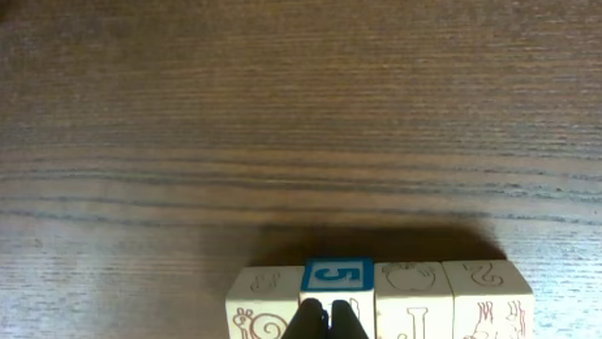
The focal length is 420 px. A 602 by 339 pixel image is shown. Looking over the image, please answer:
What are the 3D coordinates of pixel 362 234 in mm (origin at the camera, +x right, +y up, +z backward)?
(28, -29, -191)

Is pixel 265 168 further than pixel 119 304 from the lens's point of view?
No

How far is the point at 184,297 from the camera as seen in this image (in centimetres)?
21.2

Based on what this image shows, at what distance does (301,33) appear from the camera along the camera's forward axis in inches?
6.83

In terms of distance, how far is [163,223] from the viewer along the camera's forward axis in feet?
0.667

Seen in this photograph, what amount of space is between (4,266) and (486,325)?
0.759 ft

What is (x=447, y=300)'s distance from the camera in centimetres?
16.1

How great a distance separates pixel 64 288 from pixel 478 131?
214 millimetres

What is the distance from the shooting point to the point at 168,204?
0.201 m

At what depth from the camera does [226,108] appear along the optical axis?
0.186 m

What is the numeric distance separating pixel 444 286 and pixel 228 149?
108 millimetres

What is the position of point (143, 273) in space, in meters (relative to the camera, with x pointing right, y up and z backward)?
(-0.077, -0.051, -0.212)

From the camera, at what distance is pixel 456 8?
163 millimetres

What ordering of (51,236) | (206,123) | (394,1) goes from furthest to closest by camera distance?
(51,236) → (206,123) → (394,1)

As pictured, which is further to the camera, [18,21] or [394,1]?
[18,21]

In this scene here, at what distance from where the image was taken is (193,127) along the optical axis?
0.622ft

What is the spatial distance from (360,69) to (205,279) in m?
0.123

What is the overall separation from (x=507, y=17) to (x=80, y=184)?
0.202m

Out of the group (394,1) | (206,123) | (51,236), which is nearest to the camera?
(394,1)

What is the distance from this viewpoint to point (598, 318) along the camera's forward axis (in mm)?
186

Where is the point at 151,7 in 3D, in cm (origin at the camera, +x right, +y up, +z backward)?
(-6.2, 6.8, -17.9)

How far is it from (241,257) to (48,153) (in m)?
0.102

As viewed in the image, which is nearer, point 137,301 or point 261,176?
point 261,176
